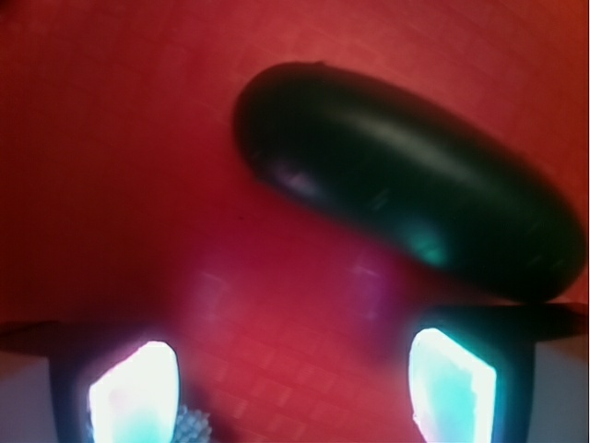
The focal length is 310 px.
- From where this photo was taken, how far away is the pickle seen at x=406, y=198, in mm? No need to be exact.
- About 59 millimeters from the camera.
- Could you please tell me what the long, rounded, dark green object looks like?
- It looks like a cucumber or a similar green vegetable.
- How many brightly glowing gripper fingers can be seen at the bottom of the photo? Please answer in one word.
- Two
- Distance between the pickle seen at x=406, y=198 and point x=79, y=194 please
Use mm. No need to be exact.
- Somewhere around 70 millimeters.
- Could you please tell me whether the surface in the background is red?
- Yes, it is red.
